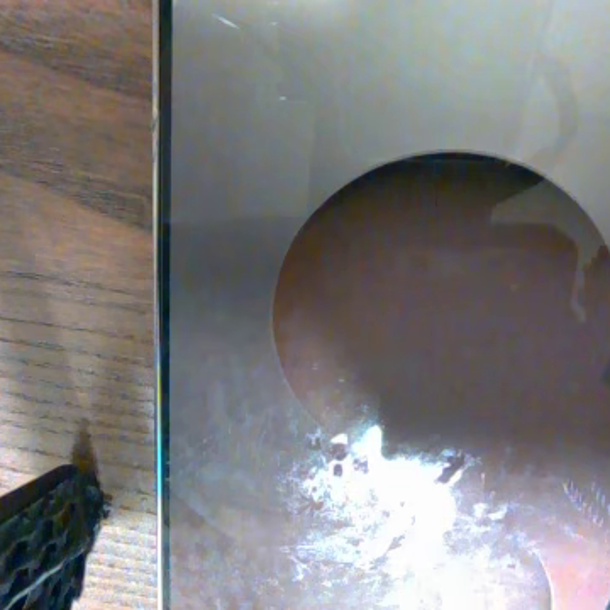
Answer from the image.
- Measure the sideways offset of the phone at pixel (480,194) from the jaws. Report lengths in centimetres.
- 1.6 centimetres right
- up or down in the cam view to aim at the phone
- up
